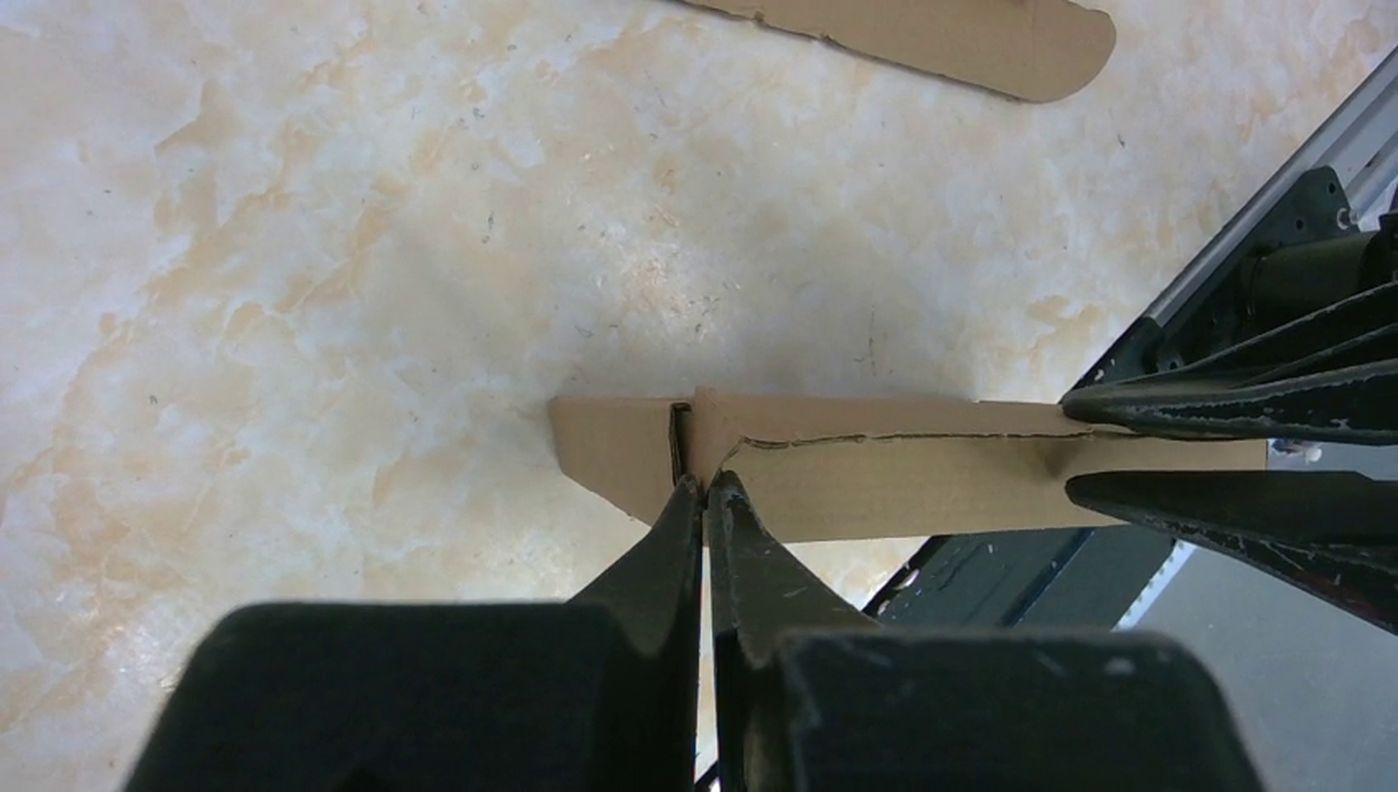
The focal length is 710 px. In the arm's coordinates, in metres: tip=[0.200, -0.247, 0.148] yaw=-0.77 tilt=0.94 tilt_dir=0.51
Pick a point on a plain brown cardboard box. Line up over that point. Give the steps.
Plain brown cardboard box: pixel (861, 469)
Going straight down, the gripper lands at: (580, 449)
Gap right in the image ~ 0.035 m
Gap up in the image ~ 0.004 m
Image right, in the arm's axes = (cos(yaw), sin(yaw)) = (cos(-0.77), sin(-0.77)) = (0.718, -0.696)
Image up, in the arm's axes = (-sin(yaw), cos(yaw)) = (0.696, 0.718)
Move = gap right * image right + gap up * image up = 0.035 * (0.718, -0.696) + 0.004 * (0.696, 0.718) = (0.028, -0.021) m
New position = tip + move = (0.200, -0.247) + (0.028, -0.021) = (0.228, -0.268) m
Length of the move = sqrt(0.028**2 + (-0.021)**2) = 0.035 m
Already lined up (within 0.02 m)? 0.035 >= 0.02, so no
